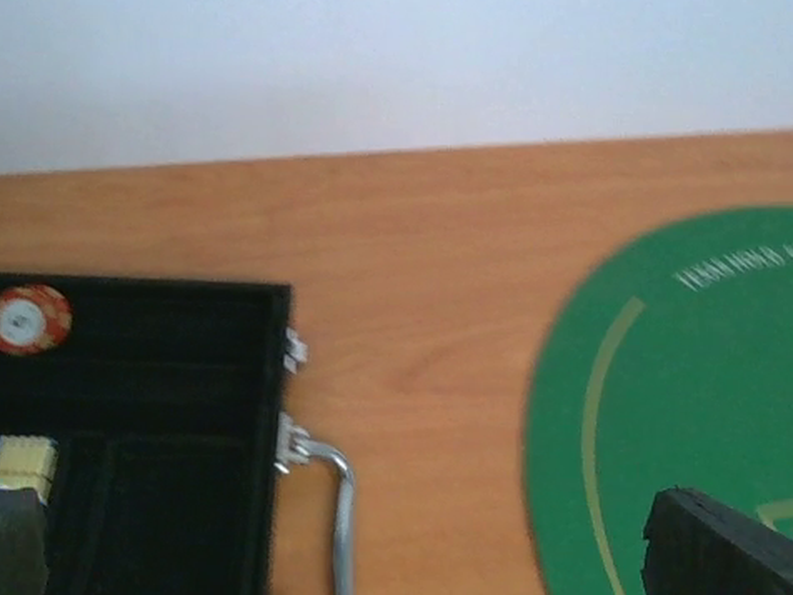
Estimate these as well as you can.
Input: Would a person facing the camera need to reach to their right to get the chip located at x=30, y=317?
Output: yes
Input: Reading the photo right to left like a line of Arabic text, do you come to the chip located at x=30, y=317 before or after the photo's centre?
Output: after
